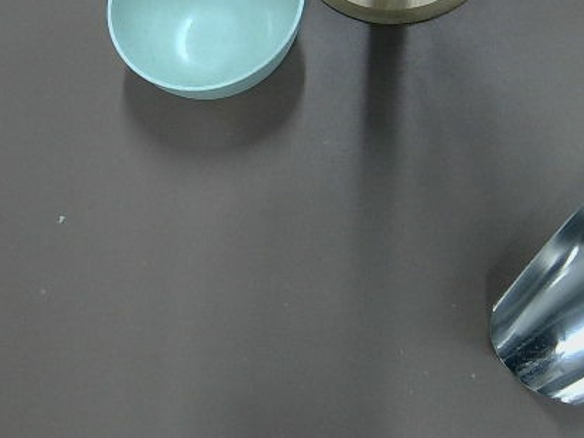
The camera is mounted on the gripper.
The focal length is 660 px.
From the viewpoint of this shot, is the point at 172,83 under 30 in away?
Yes.

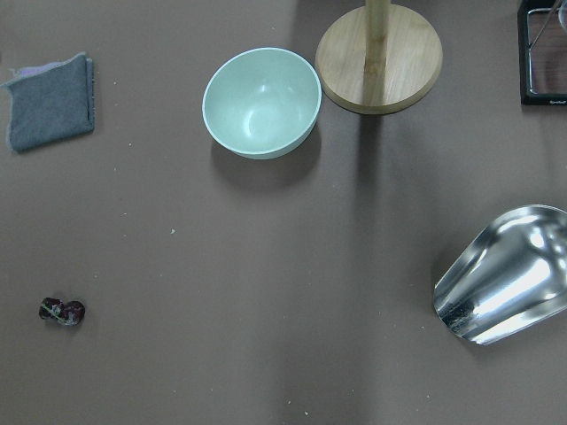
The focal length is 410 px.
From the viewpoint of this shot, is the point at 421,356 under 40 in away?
Yes.

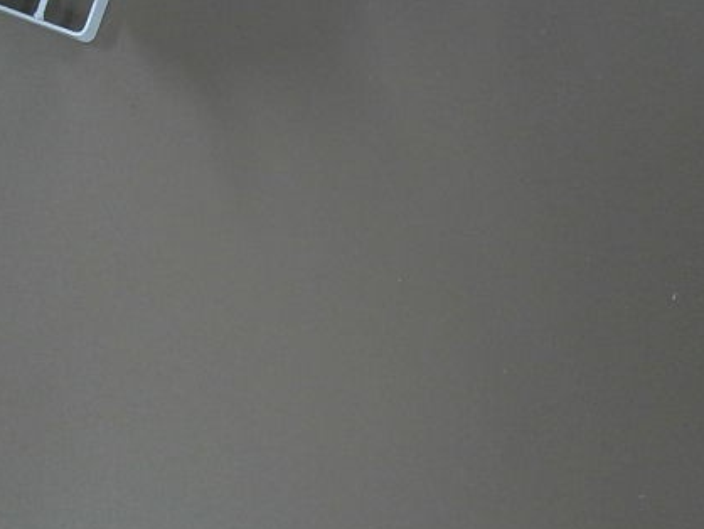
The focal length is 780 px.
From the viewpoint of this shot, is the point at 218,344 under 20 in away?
Yes.

